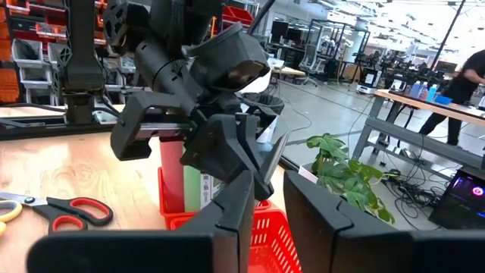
Estimate the straight-line distance from the gripper tips to the scissors @ (59, 211).
Answer:
354 mm.
